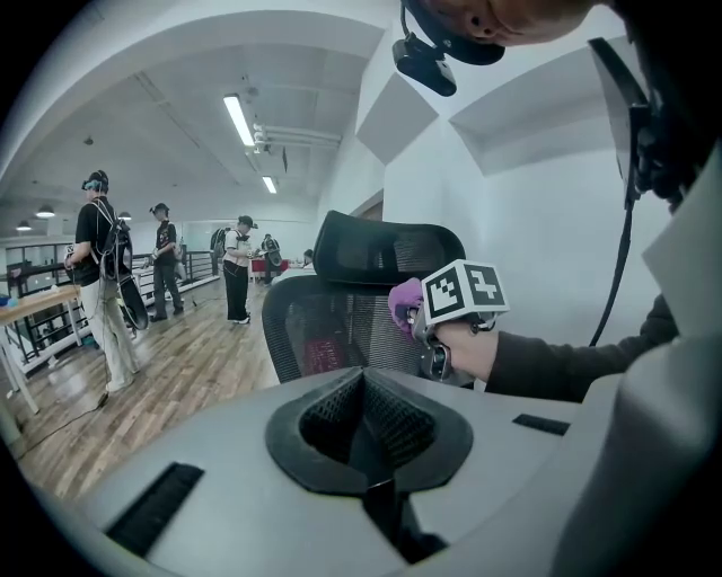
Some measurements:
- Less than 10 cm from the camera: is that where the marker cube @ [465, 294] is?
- no
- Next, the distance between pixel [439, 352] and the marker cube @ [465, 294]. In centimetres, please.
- Roughly 10.2 cm.
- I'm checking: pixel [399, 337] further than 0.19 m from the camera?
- yes
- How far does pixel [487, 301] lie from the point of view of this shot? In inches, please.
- I'd say 6.8 in.
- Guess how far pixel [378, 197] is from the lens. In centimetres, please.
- 110.0 cm.
